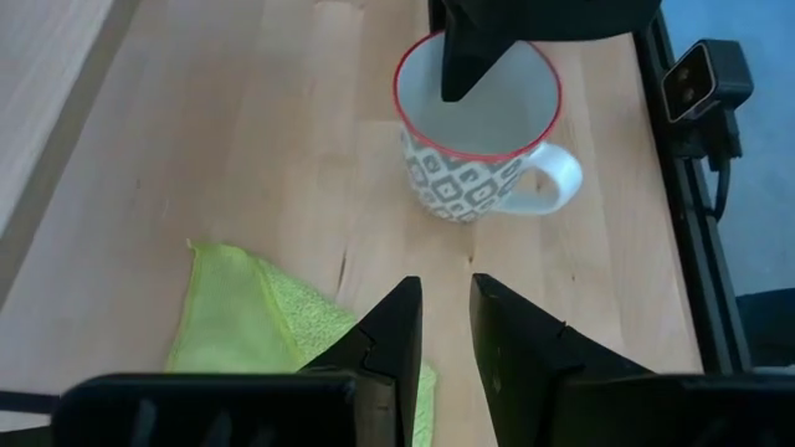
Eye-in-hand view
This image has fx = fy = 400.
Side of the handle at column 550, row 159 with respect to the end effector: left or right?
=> right
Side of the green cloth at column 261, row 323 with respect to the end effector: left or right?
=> left
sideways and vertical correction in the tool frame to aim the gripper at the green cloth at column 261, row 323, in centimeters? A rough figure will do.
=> left 10, then down 9
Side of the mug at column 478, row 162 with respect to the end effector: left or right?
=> right
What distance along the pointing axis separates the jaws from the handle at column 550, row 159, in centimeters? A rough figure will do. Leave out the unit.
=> 10
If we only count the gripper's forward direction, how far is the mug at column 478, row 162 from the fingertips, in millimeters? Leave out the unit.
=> 86
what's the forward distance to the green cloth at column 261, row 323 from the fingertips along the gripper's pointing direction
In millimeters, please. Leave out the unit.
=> 125
